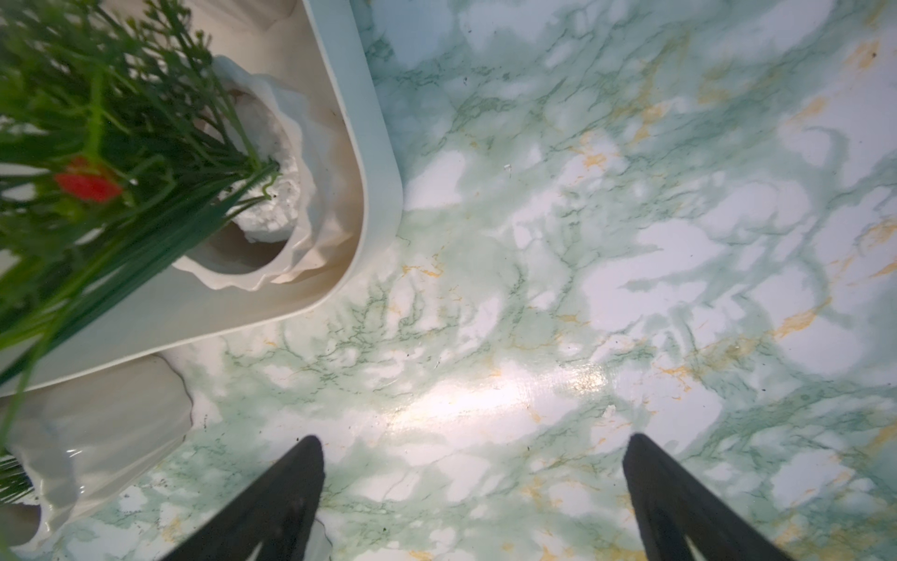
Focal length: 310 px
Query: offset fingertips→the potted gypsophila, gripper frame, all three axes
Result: For the jaws to reach the potted gypsophila, they need to travel 89 mm left, 75 mm up and 23 mm forward.
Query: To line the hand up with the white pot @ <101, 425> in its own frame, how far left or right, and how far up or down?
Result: Aligning the claw with the white pot @ <101, 425> in the gripper frame takes 227 mm left and 76 mm down.
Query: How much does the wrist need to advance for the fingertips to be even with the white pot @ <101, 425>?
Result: Ignoring sideways offset, the white pot @ <101, 425> is ahead of the fingertips along the gripper's pointing direction by 70 mm.
